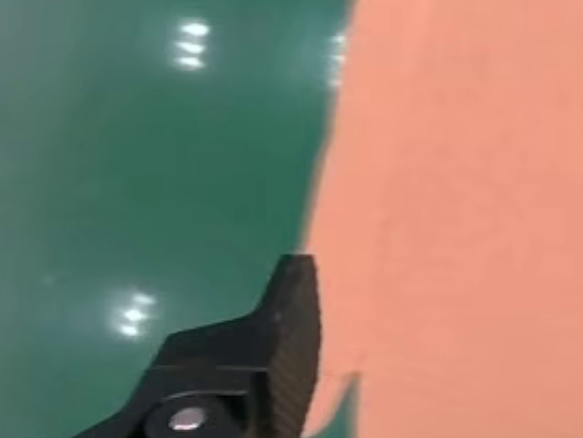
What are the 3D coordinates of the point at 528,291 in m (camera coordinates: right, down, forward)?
(0.105, 0.032, 0.404)

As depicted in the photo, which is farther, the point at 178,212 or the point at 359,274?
the point at 178,212

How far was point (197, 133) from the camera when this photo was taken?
2.152 feet

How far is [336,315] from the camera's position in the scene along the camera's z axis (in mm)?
508

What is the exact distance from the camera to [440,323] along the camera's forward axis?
1.458ft

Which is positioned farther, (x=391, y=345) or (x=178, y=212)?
(x=178, y=212)

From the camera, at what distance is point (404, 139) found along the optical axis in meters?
0.482

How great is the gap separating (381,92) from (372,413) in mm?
169

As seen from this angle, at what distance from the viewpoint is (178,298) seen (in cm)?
65.1

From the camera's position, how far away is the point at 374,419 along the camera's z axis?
0.474 meters

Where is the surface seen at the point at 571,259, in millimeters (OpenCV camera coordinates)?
(120, 17, 388)

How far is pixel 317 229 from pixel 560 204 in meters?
0.169

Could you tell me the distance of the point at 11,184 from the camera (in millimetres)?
887

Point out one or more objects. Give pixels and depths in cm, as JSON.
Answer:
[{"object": "lid", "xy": [543, 114], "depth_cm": 41.2}]

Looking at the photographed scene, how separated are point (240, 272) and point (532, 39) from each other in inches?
9.96

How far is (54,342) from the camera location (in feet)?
2.594

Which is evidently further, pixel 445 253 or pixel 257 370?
pixel 445 253

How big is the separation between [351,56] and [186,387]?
1.369 feet
